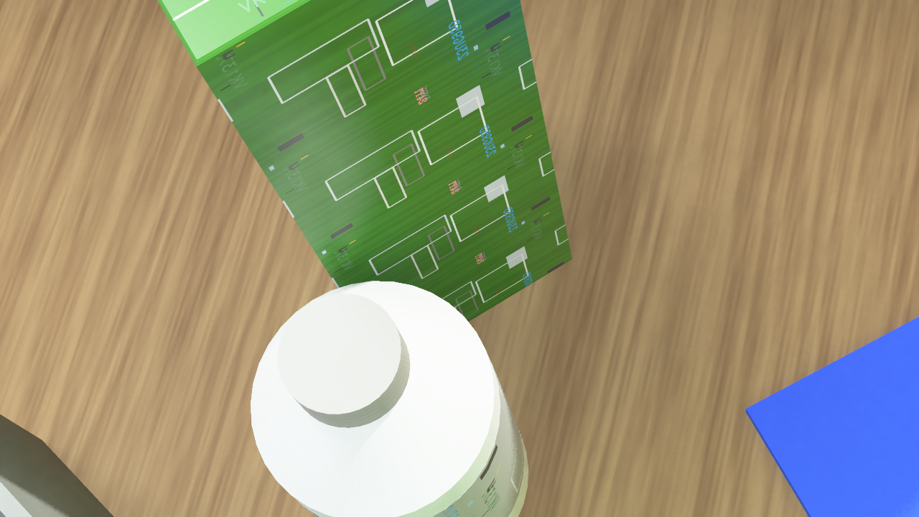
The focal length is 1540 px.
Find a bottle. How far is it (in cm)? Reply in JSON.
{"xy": [387, 410], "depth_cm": 37.1}
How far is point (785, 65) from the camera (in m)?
0.520
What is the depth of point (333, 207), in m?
0.385
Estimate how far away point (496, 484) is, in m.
0.428
